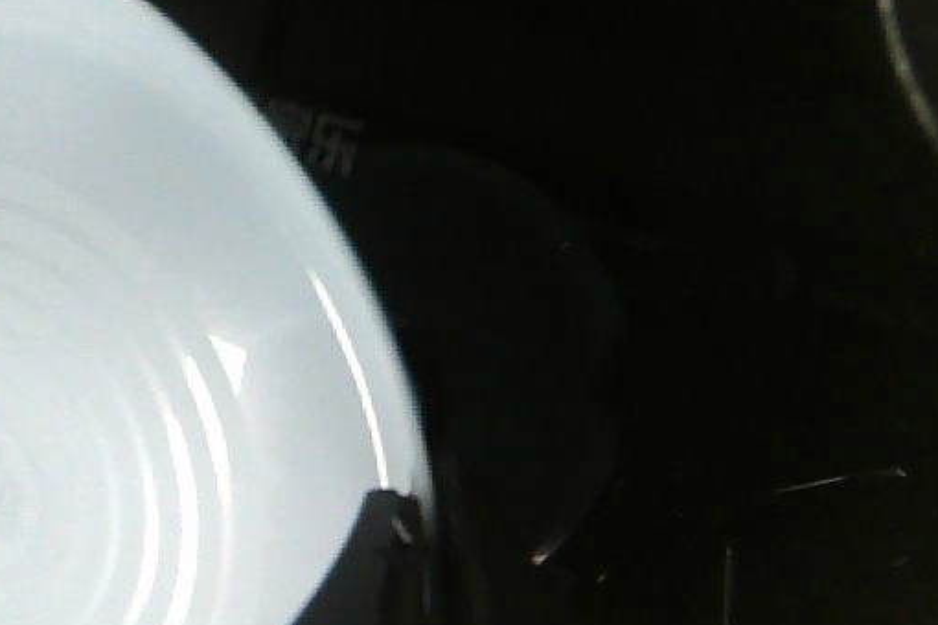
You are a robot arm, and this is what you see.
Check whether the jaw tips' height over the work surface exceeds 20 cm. No
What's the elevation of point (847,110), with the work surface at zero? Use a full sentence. Point (847,110) is 0.0 cm above the work surface.
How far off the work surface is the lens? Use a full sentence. The lens's height over the work surface is 22.2 cm.
